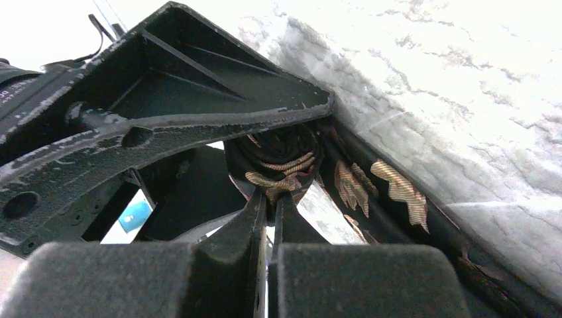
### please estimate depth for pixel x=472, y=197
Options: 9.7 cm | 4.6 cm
9.7 cm

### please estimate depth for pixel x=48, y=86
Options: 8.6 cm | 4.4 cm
8.6 cm

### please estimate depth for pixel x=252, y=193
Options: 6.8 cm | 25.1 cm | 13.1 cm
13.1 cm

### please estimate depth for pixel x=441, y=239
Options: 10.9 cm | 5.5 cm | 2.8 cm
10.9 cm

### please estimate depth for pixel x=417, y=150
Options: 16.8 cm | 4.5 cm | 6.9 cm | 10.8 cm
10.8 cm

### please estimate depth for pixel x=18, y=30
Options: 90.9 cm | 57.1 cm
57.1 cm

